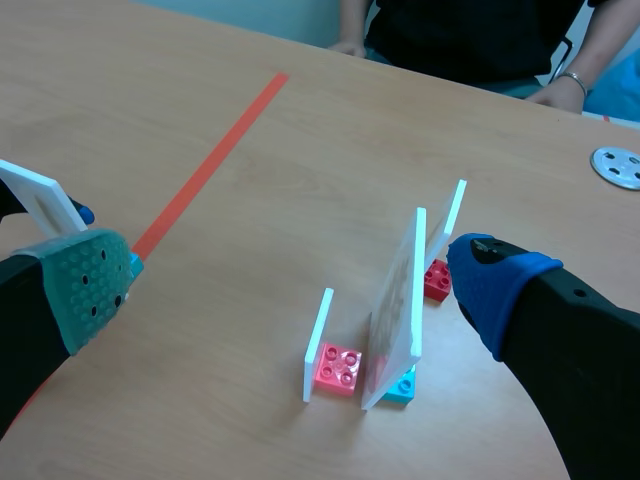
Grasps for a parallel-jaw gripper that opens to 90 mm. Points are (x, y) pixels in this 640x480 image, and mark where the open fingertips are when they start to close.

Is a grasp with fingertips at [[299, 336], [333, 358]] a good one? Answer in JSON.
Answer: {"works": true}

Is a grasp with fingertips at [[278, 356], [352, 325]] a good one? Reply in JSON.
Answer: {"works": false, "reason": "blocked"}

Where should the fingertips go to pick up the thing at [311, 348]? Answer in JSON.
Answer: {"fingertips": [[298, 335], [337, 346]]}

